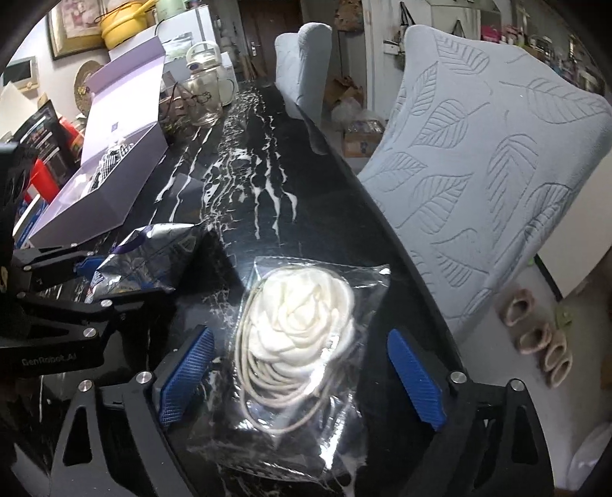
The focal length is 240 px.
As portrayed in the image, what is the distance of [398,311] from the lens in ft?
0.422

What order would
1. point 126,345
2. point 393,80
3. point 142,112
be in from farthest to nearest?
point 393,80, point 142,112, point 126,345

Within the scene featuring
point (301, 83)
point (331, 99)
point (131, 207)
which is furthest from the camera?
point (331, 99)

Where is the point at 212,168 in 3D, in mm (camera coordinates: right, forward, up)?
(-110, 260, 114)

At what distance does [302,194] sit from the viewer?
0.203m

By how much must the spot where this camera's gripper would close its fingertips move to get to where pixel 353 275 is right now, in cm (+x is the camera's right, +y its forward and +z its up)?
(3.2, 1.8, 2.7)

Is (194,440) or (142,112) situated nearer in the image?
(194,440)

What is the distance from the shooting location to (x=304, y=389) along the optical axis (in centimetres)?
10.3

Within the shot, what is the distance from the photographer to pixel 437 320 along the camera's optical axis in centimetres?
12.2

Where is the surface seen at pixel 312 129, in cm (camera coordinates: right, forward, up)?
(1.6, 30.1, 18.9)

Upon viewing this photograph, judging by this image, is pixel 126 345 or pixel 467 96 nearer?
pixel 126 345

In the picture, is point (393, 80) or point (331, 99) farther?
point (331, 99)

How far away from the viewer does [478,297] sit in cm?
27.9

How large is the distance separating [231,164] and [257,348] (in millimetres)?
223

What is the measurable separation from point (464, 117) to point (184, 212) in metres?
0.428

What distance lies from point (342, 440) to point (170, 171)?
0.356 m

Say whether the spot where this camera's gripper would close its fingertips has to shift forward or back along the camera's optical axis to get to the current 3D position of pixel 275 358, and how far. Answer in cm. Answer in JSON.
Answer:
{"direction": "back", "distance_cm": 2.0}

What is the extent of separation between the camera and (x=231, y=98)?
0.464 m

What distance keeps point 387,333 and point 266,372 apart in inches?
2.71

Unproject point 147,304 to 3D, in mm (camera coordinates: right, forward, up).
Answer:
(-98, 126, -28)

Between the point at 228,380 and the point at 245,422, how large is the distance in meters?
0.026

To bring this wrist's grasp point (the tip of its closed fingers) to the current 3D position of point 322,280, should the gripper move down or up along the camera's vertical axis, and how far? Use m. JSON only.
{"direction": "up", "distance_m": 0.026}

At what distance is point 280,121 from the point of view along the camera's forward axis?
336 millimetres

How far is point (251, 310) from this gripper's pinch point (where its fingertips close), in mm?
30

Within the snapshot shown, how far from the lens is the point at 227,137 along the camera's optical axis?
12.82 inches

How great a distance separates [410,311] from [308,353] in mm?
67

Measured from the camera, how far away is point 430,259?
35.5cm
